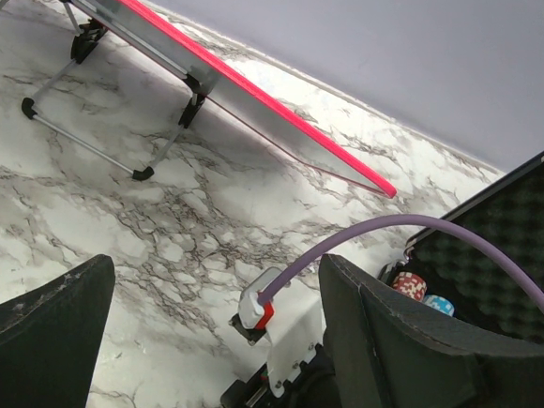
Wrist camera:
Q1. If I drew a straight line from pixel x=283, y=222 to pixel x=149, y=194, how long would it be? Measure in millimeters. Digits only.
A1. 168

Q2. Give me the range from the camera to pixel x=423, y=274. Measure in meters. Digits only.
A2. 0.517

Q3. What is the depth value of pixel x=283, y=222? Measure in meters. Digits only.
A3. 0.512

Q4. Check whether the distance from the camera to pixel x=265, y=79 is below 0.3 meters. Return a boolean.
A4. false

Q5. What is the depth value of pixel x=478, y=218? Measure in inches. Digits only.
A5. 18.4

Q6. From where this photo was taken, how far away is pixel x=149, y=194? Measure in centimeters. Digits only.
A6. 45.0

